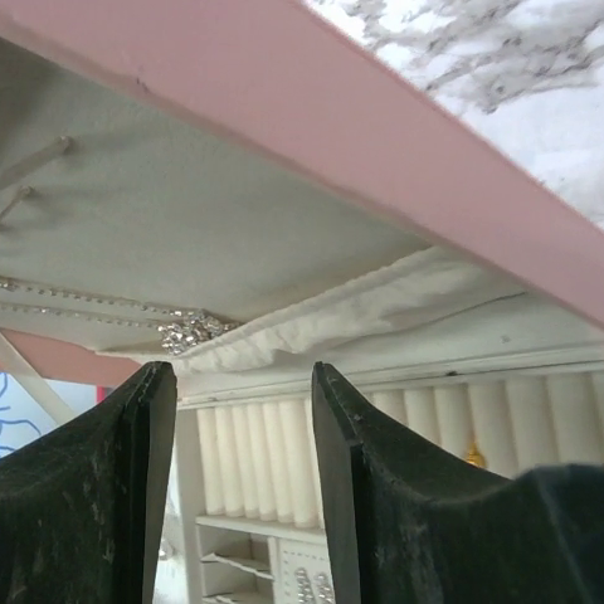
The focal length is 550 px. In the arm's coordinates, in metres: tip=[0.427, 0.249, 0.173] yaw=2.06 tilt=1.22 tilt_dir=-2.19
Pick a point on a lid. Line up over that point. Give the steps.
Lid: pixel (181, 191)
Going straight down, the gripper lands at: (406, 372)
Gap right in the image ≈ 0.022 m (measured in the arm's xy plane; from this camera angle, the point appears left of the landing spot)
Gap up in the image ≈ 0.038 m
Image right, in the arm's axes = (cos(yaw), sin(yaw)) = (cos(2.06), sin(2.06)) = (-0.470, 0.883)
Image up, in the arm's axes = (-sin(yaw), cos(yaw)) = (-0.883, -0.470)
Move = gap right × image right + gap up × image up = 0.022 × (-0.470, 0.883) + 0.038 × (-0.883, -0.470) = (-0.044, 0.002) m
New position = tip + move = (0.427, 0.249) + (-0.044, 0.002) = (0.383, 0.251) m
Length of the move = √((-0.044)² + 0.002²) = 0.044 m
Lined up already (within 0.02 m)? 0.044 ≥ 0.02, so no
